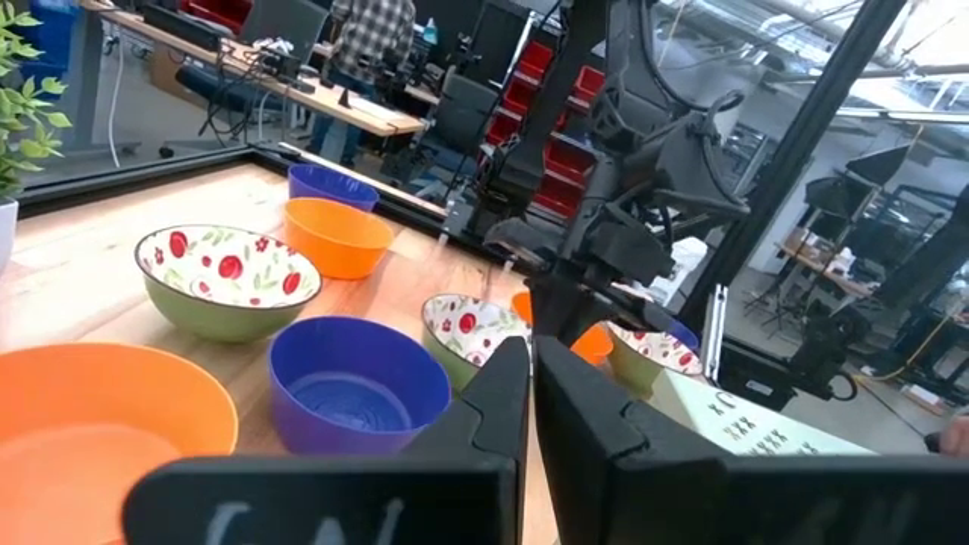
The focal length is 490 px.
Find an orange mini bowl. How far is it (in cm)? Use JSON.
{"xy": [341, 247], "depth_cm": 48.4}
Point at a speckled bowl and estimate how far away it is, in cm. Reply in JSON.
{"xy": [470, 324], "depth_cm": 47.2}
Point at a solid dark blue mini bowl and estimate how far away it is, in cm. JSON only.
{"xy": [318, 182], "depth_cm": 65.1}
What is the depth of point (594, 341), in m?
0.52
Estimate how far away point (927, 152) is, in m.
3.75
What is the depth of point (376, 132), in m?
1.88
